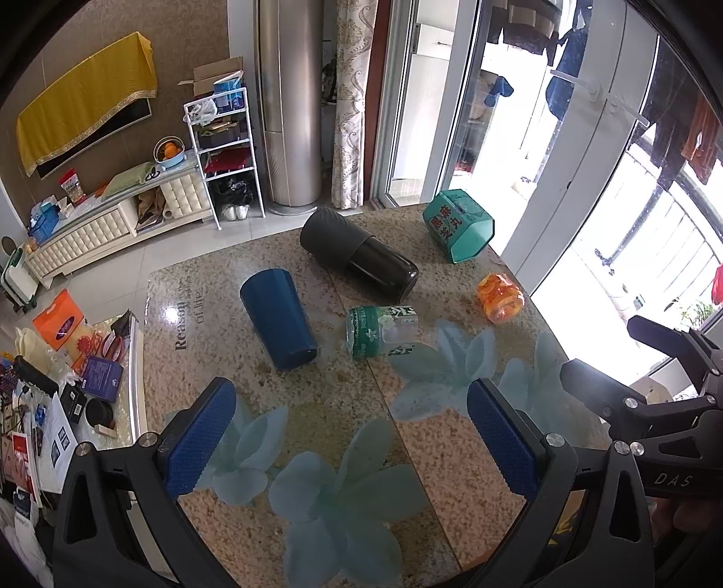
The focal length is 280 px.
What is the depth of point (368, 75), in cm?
110.1
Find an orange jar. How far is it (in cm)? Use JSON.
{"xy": [500, 296], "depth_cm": 36.3}
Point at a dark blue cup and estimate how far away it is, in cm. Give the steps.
Pixel: (269, 296)
Opposite edges: (255, 328), (302, 309)
Span in pixels = √((302 - 255)² + (328 - 309)²) = 51 px
Physical span ≈ 6.3 cm
Distance from the camera = focal length × physical span / span in pixels = 280 × 6.3 / 51 = 34.6 cm
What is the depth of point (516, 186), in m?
1.893
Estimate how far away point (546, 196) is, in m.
0.602
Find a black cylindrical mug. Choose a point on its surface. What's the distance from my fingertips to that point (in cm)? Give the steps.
Where the fingertips would meet: at (355, 373), depth ≈ 13.1 cm
Black cylindrical mug: at (342, 245), depth ≈ 38.5 cm
Forward = object depth - fingertip depth = 38.5 - 13.1 = 25.4 cm
Right of the fingertips ≈ -1.8 cm
Down from the fingertips ≈ -11.2 cm
Total distance = √(forward² + right² + down²) = √(25.4² + (-1.8)² + (-11.2)²) = 27.8 cm
